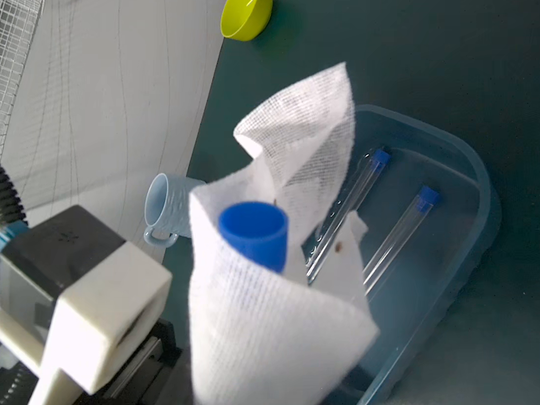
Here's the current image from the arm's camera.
(1) The blue tray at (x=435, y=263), left of the hand or right of it?
Solution: right
(2) Q: lateral offset of the test tube at (x=426, y=199) from the end effector's fingertips. Measure in centimetres. Round it.
Solution: 17 to the right
(3) Along the line the hand is pointing, how far ahead of the fingertips does the test tube at (x=426, y=199) lie, in centimetres? Round it. Number only.
Solution: 19
(4) How far does the hand need to go straight ahead to be even with the blue tray, in centimetres? Round it. Number only.
Solution: 16
